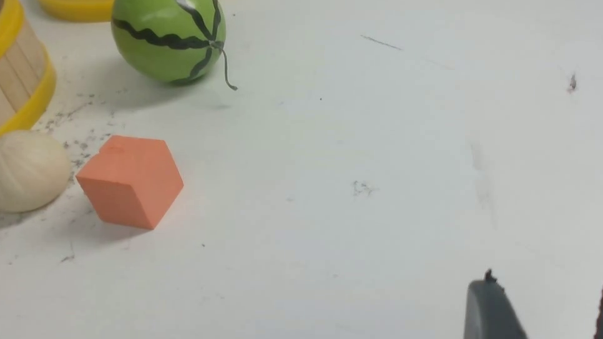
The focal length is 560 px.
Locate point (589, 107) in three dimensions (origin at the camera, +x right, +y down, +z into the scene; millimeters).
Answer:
(171, -37, 332)

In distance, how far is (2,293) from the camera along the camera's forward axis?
0.30 m

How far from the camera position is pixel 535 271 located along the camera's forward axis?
0.843 feet

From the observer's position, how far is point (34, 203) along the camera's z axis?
1.109 feet

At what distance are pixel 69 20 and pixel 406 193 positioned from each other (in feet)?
1.26

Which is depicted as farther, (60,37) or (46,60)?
(60,37)

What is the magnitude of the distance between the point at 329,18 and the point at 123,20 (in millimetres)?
162

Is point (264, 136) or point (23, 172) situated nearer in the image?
point (23, 172)

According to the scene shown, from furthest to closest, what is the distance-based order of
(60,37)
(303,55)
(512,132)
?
(60,37) > (303,55) > (512,132)

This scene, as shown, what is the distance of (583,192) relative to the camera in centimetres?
28.6

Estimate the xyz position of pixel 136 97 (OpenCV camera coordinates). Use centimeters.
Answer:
(-12.0, -5.3, 42.0)

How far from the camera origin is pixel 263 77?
0.41m

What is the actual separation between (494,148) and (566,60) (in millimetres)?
100

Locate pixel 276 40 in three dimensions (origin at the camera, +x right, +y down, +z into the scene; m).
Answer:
(-0.020, -0.101, 0.448)

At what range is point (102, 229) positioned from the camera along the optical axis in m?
0.33

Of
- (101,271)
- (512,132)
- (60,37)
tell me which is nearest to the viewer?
(101,271)

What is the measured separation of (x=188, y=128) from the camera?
382 mm

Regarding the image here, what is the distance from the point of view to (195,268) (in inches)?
11.50

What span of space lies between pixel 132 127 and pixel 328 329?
0.21 m

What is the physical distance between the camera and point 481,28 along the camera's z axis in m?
0.41

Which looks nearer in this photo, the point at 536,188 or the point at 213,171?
the point at 536,188

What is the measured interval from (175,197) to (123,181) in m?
0.04

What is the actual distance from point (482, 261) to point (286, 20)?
280 millimetres
